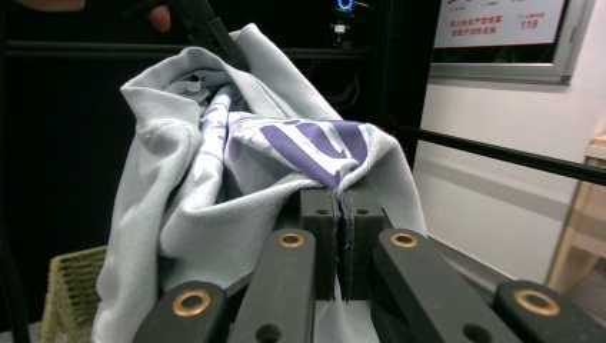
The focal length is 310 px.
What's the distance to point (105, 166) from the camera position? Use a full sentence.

From where the picture was taken, point (105, 166) is about 97.4 centimeters away.

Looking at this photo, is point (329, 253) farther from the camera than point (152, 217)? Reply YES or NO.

NO.

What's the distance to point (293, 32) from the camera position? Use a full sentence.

Point (293, 32) is at a depth of 127.2 centimeters.

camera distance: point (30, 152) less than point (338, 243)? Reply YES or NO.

NO.

